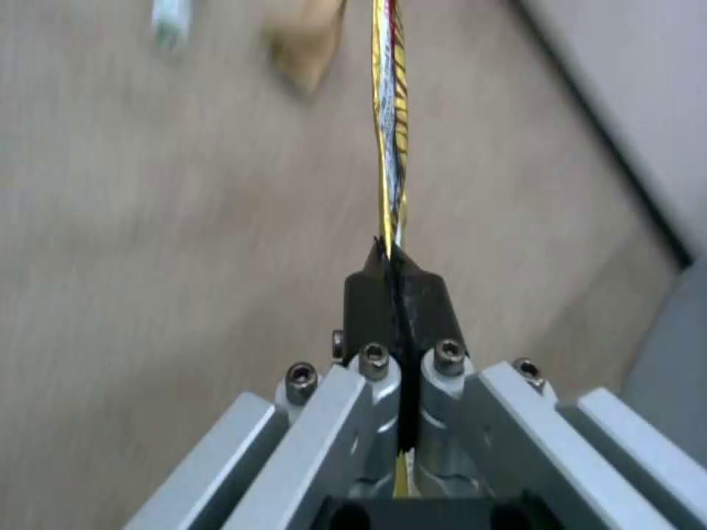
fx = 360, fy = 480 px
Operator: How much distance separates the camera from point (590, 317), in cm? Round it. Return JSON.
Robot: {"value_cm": 59}
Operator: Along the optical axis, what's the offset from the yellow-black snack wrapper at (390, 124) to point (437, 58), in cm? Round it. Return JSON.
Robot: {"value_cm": 51}
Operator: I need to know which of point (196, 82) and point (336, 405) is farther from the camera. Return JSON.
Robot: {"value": "point (196, 82)"}
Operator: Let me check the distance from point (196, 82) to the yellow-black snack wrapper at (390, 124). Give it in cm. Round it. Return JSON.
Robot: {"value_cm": 27}
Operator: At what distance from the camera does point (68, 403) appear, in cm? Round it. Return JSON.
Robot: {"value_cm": 20}
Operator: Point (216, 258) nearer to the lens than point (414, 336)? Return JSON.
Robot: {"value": false}
